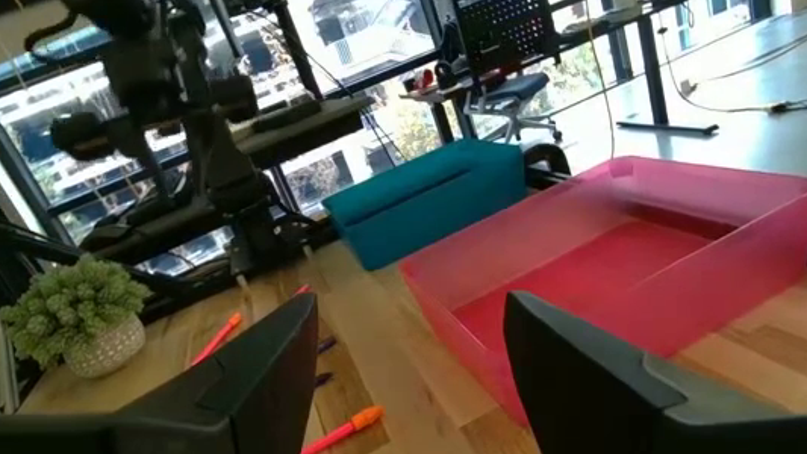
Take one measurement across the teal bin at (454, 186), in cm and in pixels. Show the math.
True span: about 25.6 cm
Opposite edges: (342, 238), (521, 156)
Span in pixels = sqrt((521 - 342)^2 + (238 - 156)^2) = 197 px
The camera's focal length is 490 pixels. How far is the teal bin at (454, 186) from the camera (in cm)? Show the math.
Distance from the camera = focal length * true span / span in pixels = 490 * 25.6 / 197 = 63.7 cm
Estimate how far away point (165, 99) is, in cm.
46.6
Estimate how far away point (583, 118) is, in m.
3.424
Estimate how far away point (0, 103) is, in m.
2.936
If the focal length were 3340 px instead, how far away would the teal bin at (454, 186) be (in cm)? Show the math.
Distance from the camera = focal length * true span / span in pixels = 3340 * 25.6 / 197 = 434.0 cm
